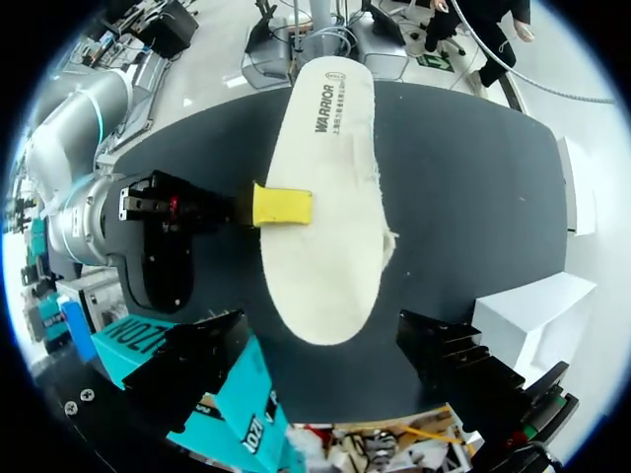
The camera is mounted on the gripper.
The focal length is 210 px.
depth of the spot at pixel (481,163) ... 26.0 centimetres
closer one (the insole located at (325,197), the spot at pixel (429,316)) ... the insole located at (325,197)
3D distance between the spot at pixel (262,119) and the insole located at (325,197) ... 23.5 centimetres
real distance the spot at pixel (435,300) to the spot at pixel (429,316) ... 3.0 centimetres
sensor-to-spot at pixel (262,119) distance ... 27.9 centimetres
